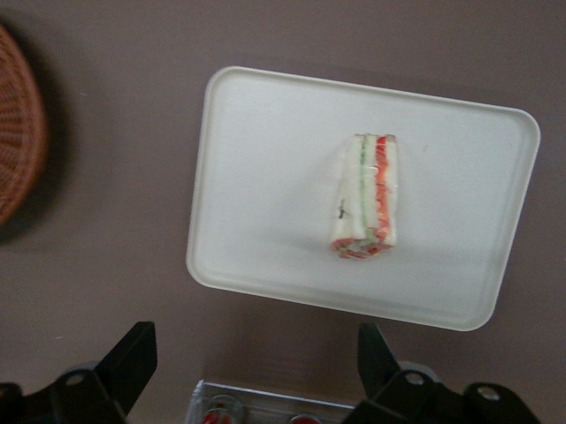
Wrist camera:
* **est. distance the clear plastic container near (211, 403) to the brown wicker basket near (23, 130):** 41.4 centimeters
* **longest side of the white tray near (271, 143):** 38.5 centimeters
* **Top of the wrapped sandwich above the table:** 9.5 centimeters
